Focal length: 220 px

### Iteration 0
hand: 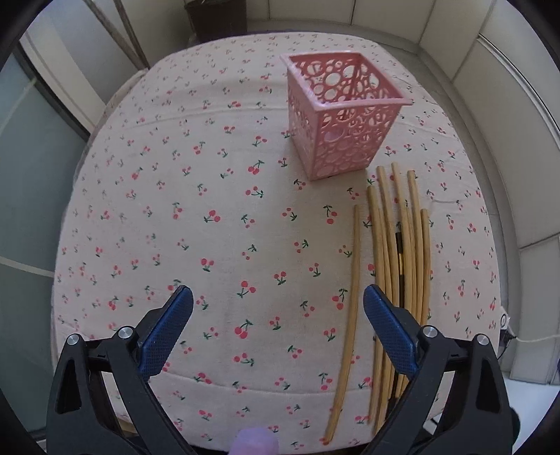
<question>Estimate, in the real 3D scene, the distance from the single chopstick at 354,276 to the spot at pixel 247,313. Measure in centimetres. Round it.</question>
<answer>Roughly 9 cm</answer>
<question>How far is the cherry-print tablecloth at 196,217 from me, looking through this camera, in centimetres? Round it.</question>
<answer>Roughly 19 cm</answer>

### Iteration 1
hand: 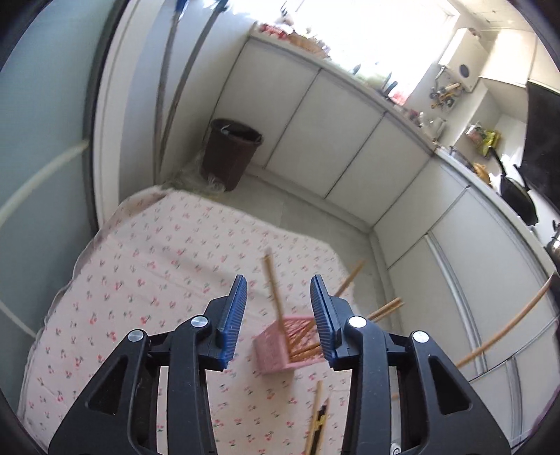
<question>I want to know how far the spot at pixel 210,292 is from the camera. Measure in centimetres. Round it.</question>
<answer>Roughly 36 cm</answer>

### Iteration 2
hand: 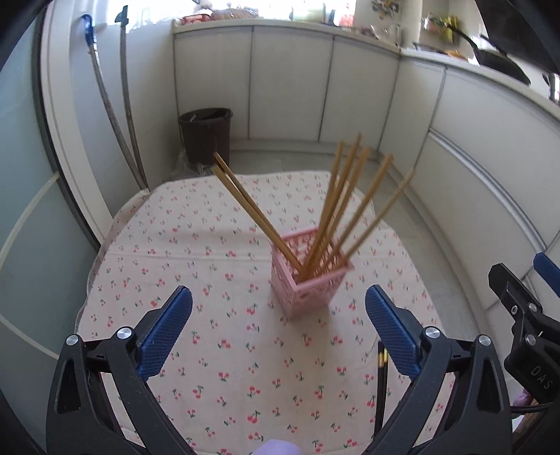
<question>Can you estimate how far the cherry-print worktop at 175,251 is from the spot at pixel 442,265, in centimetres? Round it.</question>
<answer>Roughly 93 cm</answer>
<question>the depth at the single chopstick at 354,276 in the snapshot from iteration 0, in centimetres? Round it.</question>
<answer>Roughly 17 cm</answer>
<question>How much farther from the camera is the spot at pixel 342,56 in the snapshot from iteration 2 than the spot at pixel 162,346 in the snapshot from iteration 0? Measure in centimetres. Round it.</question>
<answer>73 cm</answer>
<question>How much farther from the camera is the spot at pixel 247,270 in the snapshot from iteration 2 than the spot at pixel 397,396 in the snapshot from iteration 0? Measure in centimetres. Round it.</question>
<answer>20 cm</answer>
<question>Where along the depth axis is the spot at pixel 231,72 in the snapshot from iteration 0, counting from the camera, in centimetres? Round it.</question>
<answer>Roughly 24 cm</answer>
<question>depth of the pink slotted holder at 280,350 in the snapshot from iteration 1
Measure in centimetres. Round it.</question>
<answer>Roughly 25 cm</answer>
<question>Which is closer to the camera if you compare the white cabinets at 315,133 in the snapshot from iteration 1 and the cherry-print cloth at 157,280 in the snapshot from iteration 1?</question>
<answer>The cherry-print cloth</answer>
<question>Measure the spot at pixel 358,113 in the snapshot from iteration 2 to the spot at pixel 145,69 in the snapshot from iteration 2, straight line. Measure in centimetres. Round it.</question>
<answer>Roughly 109 cm</answer>
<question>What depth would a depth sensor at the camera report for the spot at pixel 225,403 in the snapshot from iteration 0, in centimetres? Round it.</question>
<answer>Roughly 14 cm</answer>
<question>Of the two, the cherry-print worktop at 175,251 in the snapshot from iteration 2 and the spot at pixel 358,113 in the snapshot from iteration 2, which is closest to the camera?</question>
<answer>The cherry-print worktop at 175,251 in the snapshot from iteration 2</answer>
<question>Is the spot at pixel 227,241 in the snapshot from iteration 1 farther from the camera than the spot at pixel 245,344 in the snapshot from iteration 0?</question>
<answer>Yep</answer>
